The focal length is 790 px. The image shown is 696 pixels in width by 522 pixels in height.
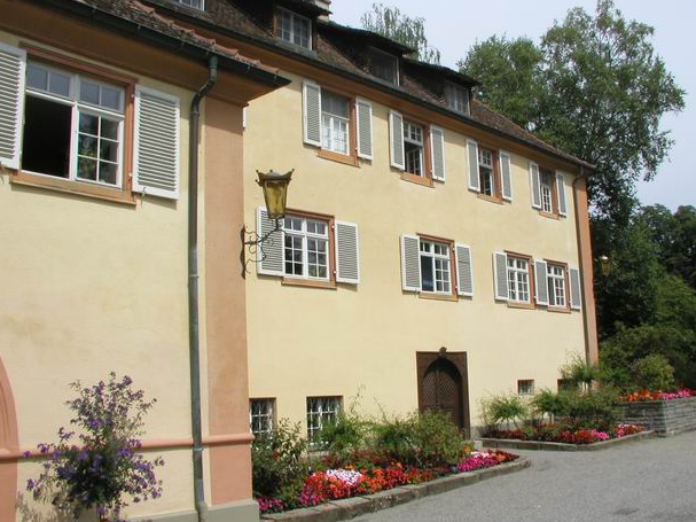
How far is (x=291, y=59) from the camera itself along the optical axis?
15028mm

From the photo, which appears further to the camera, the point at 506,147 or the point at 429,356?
the point at 506,147

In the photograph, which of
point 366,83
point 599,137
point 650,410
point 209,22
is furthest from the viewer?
point 599,137

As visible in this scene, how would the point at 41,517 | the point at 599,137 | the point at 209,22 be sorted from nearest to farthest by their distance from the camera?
the point at 41,517, the point at 209,22, the point at 599,137

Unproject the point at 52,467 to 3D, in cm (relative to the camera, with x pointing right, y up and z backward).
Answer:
(-282, -197, -757)

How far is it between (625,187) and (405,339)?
19.8 m

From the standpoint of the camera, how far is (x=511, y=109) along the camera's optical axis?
32.9m

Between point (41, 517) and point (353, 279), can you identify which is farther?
point (353, 279)

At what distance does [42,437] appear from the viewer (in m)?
7.62

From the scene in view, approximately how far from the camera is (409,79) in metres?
19.9

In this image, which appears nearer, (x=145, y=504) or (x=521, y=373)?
(x=145, y=504)

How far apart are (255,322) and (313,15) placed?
7.02 metres

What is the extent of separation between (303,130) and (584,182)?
12.6 metres

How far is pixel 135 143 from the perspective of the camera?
8942mm

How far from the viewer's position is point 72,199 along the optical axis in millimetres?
8217

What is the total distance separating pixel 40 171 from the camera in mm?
8252

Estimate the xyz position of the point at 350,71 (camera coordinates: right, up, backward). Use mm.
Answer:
(48, 3880, -16122)

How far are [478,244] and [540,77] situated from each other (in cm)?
1694

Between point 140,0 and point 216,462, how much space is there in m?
7.85

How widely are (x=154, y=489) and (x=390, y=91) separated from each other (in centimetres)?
1116

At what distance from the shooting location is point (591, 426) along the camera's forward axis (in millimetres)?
18162

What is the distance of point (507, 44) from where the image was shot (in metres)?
35.3

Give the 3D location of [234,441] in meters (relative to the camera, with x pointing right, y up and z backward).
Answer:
(-1.32, -2.10, -9.21)
